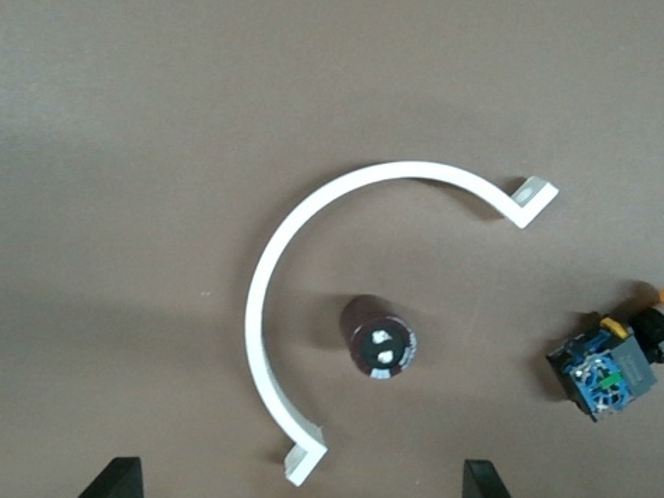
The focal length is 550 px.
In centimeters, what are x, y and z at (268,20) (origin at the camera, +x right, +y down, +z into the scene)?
(-3.0, -10.9, 26.8)

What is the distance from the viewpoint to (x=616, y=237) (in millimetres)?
297

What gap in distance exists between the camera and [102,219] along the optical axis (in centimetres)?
27.2

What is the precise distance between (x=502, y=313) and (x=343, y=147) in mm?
124

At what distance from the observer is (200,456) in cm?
29.1

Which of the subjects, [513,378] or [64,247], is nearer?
[64,247]

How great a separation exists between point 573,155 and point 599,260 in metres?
0.059

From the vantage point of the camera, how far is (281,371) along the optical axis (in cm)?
28.9

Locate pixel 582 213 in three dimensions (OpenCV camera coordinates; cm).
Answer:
(13.5, -1.9, 29.4)

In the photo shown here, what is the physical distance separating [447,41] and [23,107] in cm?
20.7

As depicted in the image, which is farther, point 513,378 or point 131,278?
point 513,378

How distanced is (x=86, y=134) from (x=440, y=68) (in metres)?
0.176

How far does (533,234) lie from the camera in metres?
0.293

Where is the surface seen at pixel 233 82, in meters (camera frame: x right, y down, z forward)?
(-0.048, -0.080, 0.270)

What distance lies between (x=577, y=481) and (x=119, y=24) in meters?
0.349

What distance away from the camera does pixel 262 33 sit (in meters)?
0.269

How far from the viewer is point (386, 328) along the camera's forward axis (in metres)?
0.245

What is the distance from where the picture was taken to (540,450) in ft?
1.013

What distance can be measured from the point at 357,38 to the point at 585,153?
0.133 metres

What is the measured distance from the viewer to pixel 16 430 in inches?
11.03

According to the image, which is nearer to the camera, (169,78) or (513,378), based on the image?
(169,78)
